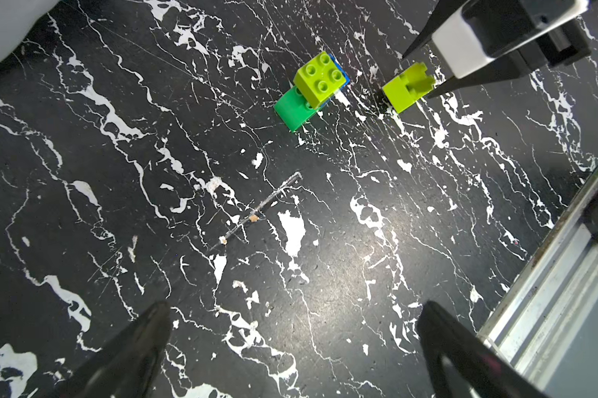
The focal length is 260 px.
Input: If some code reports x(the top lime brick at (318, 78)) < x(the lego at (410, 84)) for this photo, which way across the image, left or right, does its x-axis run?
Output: right
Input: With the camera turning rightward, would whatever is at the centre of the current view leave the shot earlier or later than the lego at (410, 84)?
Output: earlier
